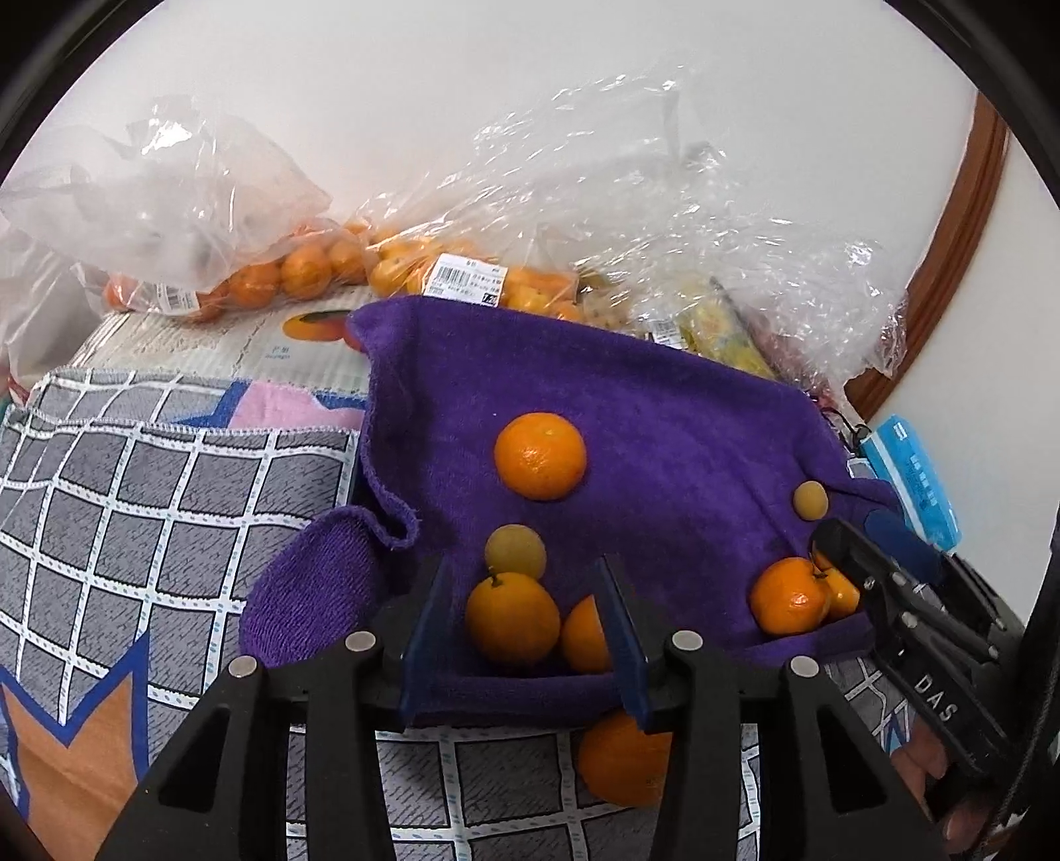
required jaw opening for the orange at pixel (538, 455)	4.1 centimetres
